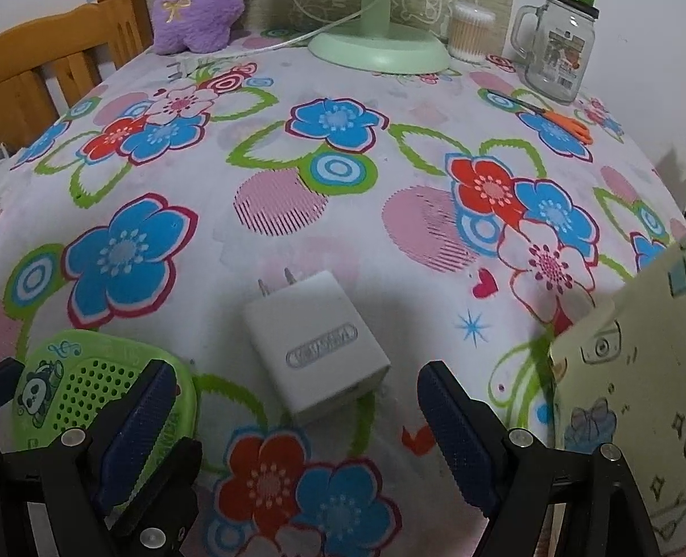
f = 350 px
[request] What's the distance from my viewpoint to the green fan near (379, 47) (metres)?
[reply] 0.317
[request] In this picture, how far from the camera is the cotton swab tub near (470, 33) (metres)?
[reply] 0.346
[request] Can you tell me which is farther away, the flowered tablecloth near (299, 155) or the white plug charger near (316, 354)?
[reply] flowered tablecloth
